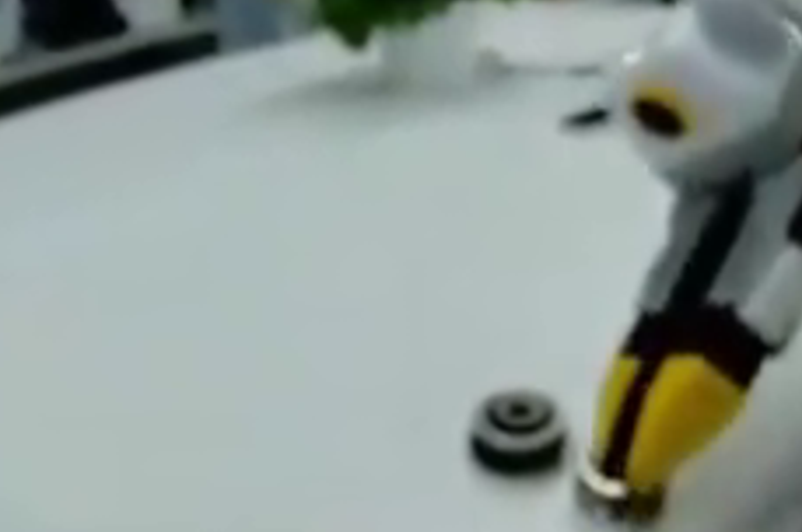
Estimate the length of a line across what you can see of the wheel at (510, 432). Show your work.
True size ≈ 4.3 cm
Opposite edges: (471, 432), (569, 432)
Size in the image = 569 - 471 = 98 px
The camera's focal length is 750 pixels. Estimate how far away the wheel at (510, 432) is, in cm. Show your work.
Distance from the camera = focal length × true size / size in the image = 750 × 4.3 / 98 = 32.9 cm
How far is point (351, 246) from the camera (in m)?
0.547
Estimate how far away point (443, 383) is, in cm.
38.5
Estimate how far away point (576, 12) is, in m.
1.762
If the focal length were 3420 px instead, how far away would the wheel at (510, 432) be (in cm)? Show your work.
Distance from the camera = focal length × true size / size in the image = 3420 × 4.3 / 98 = 150.1 cm
